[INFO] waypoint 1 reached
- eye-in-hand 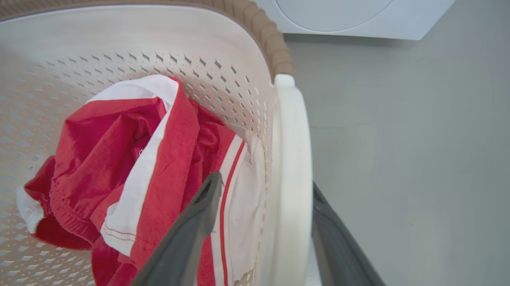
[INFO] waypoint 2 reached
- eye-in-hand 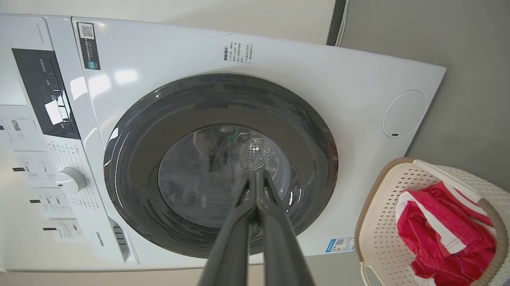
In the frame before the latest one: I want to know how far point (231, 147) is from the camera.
It's roughly 6.4 in from the lens.
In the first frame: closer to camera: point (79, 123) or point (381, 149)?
That's point (79, 123).
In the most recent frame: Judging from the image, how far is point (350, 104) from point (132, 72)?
About 15.3 in, straight-line.
